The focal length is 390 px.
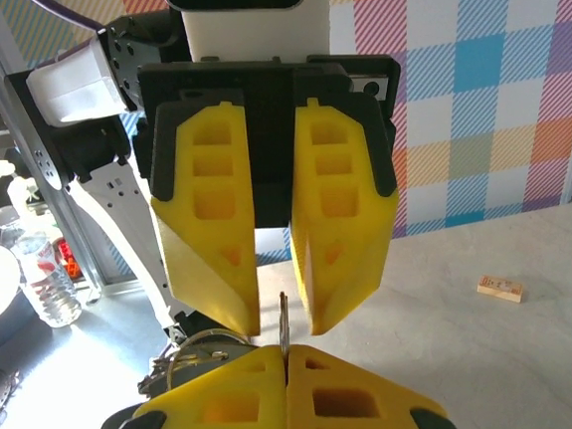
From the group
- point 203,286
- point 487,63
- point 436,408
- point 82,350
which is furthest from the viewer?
point 487,63

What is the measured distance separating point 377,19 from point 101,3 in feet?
1.401

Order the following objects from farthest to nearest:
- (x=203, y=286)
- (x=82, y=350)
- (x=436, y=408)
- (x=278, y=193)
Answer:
(x=82, y=350), (x=278, y=193), (x=203, y=286), (x=436, y=408)

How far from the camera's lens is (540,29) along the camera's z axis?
681 mm

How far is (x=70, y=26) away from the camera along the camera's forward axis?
589 mm

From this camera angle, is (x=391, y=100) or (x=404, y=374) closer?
(x=391, y=100)

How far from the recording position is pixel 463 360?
20.27 inches

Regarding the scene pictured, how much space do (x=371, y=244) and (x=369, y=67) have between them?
8.5 centimetres

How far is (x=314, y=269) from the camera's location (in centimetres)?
9.1

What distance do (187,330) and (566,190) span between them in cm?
84.8

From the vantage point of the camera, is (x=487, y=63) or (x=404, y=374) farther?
(x=487, y=63)

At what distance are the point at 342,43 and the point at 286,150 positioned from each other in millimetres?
570

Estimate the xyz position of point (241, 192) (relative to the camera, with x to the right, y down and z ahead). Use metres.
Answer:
(-0.011, -0.006, 0.100)

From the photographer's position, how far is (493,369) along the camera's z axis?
0.497 metres

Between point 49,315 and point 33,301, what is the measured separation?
0.037 metres

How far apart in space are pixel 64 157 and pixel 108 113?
12.8cm

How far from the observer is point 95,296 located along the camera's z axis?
75.7 centimetres

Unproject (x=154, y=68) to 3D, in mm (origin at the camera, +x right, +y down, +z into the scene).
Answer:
(-43, -48, 129)

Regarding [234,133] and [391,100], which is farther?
[391,100]

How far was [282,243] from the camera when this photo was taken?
2.701ft

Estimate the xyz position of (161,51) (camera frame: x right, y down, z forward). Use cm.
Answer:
(-7.3, -9.6, 22.9)

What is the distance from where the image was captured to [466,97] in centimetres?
72.1

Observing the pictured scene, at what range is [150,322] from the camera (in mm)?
668
